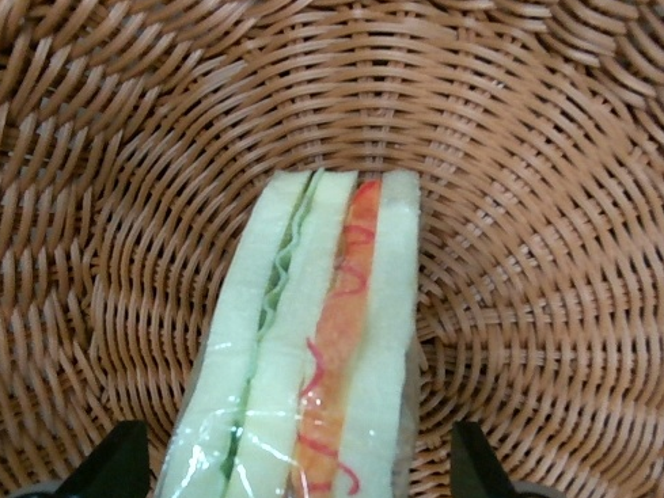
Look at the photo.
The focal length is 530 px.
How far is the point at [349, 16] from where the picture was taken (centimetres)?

16.7 cm.

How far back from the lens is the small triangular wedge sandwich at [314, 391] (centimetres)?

11.9 cm.

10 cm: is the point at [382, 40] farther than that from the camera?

Yes.

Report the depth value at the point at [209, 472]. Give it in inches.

4.4 in.

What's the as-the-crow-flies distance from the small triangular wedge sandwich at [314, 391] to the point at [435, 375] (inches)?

2.9 in.

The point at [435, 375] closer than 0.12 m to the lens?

No.

